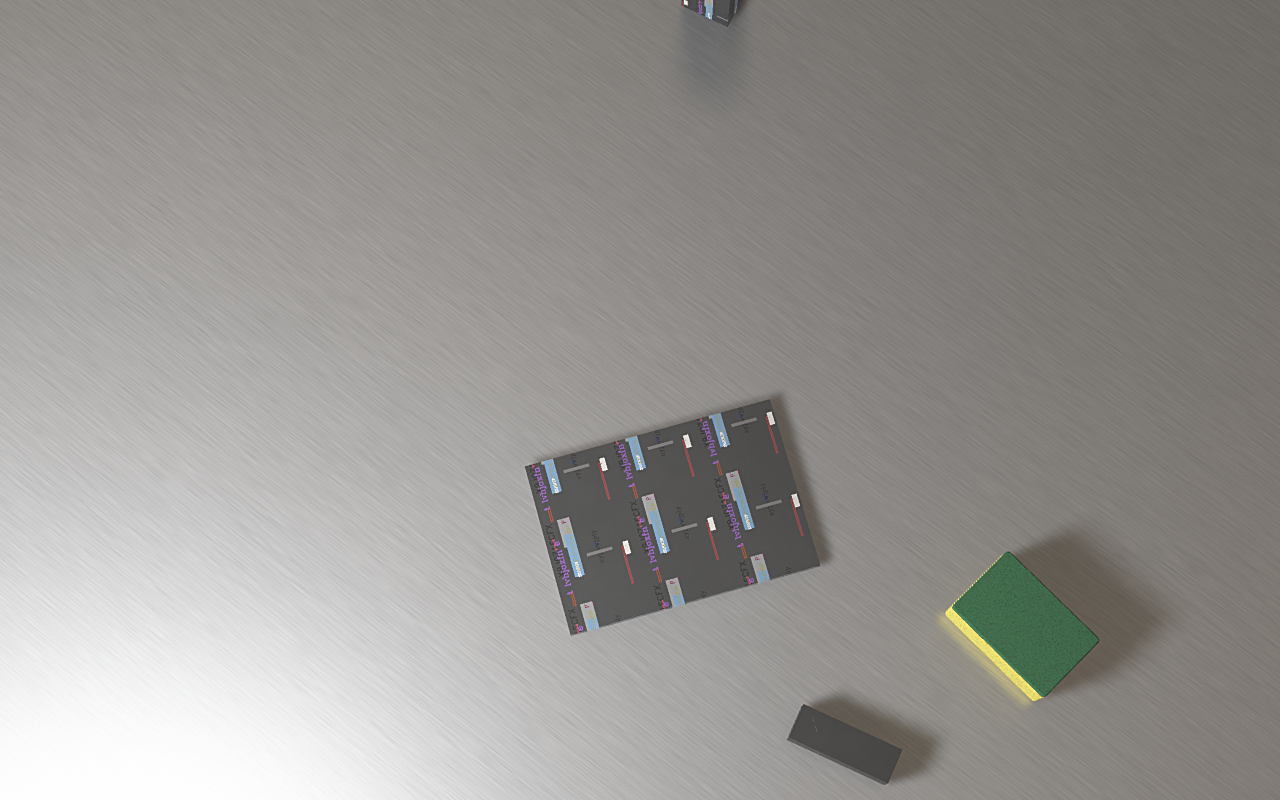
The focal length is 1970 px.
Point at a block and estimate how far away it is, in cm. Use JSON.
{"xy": [844, 744], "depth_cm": 145.0}
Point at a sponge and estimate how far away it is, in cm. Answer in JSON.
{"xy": [1022, 627], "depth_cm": 145.5}
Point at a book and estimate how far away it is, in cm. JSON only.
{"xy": [671, 517], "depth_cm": 150.8}
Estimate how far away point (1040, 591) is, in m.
1.461
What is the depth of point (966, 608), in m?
1.458
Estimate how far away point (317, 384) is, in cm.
154.4
